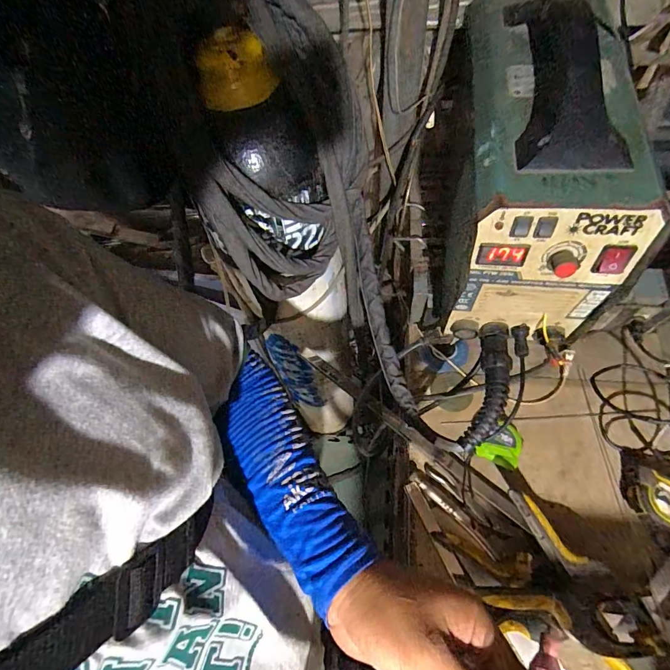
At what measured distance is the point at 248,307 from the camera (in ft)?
2.282

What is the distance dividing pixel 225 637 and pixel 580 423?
24.00 inches

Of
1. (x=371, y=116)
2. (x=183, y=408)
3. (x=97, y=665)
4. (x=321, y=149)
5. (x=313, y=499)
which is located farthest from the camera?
(x=371, y=116)

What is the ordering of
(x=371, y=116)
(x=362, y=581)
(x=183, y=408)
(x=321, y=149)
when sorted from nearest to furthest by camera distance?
(x=183, y=408)
(x=362, y=581)
(x=321, y=149)
(x=371, y=116)

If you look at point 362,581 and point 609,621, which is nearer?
point 362,581

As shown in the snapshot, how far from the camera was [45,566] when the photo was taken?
14.8 cm

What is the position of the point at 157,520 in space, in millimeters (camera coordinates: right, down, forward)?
(-94, 98, 201)

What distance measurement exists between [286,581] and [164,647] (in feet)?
0.445

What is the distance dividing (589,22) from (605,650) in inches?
25.78

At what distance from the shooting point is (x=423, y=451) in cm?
63.9

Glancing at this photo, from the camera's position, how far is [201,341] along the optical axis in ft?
1.051

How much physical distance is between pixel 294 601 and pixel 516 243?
1.239 ft

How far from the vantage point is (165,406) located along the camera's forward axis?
0.231m

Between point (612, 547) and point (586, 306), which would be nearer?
point (586, 306)

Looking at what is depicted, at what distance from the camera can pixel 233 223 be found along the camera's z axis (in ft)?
1.389

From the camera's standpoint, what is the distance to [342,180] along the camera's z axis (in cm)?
49.6

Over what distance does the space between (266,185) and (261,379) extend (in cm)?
22.8

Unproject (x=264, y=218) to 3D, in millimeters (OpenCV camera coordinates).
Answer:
(-90, -147, 477)

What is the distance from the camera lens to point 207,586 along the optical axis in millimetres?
244

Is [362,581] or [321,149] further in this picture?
[321,149]

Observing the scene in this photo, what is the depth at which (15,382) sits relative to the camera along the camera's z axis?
0.168 metres

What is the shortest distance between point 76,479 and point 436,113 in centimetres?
63.5

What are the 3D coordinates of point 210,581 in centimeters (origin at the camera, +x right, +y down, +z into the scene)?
(-8.1, 15.9, 24.8)
